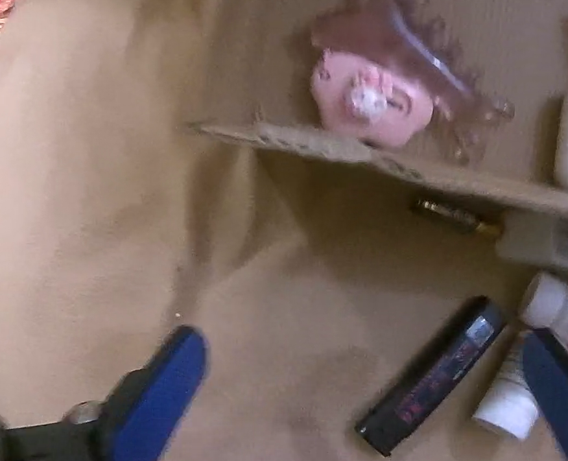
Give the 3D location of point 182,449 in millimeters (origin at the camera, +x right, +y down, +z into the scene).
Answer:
(-49, 95, 153)

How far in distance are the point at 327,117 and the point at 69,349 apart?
15.5 centimetres

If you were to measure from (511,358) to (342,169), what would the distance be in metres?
0.113

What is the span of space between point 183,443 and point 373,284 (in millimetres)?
110

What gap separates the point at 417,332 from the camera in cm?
16.1

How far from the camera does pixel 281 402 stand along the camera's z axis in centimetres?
15.7

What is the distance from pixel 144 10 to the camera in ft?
0.580

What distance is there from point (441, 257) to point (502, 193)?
0.084 meters

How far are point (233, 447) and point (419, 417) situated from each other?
0.262ft

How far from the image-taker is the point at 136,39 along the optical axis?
17.4 centimetres

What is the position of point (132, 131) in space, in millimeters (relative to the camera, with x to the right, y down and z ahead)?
(-70, -43, 169)

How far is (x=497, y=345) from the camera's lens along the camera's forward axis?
0.161 m

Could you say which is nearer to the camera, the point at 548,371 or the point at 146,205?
the point at 548,371

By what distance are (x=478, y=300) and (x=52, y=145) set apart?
209 millimetres

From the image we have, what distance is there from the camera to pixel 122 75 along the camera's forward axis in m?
0.172

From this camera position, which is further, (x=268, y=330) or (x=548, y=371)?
(x=268, y=330)

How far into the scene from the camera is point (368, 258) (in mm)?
164

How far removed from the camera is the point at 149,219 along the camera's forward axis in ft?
0.538

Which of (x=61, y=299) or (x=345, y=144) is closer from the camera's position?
(x=345, y=144)

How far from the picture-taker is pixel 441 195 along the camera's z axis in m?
0.168

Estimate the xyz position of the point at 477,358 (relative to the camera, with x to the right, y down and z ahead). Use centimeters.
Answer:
(8.0, 5.6, 15.0)
